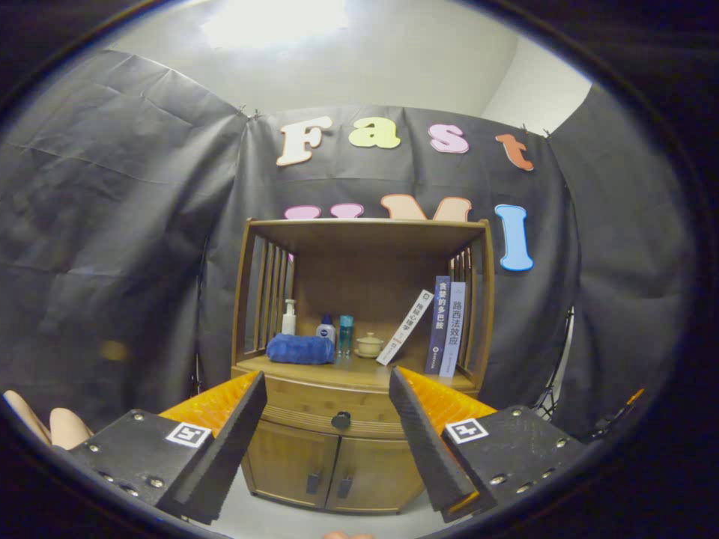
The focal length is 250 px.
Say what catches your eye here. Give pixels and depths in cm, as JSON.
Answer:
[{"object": "cabinet", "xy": [331, 456], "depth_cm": 39.0}, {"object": "shut drawer", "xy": [331, 415], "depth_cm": 42.1}]

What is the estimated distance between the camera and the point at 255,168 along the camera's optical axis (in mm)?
996

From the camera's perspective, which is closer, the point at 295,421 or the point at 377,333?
the point at 295,421

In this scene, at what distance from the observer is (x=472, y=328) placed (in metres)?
0.519

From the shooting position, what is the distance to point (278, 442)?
16.02 inches

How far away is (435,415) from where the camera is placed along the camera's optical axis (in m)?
0.089

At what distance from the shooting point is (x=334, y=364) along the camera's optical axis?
0.587 metres

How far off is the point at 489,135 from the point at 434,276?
3.297ft

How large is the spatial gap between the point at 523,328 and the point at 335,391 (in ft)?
2.501

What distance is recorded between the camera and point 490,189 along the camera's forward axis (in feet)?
2.982

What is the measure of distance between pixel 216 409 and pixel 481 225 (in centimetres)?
55.6

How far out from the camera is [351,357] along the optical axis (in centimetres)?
66.7

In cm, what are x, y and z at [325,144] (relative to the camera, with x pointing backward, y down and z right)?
(-102.8, -68.9, -14.4)

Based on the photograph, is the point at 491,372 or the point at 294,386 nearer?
the point at 294,386

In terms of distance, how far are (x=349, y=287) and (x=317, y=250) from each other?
17.8cm

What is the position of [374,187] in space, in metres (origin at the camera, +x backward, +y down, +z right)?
(-0.938, -0.378, 0.068)

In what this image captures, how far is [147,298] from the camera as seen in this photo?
558 mm
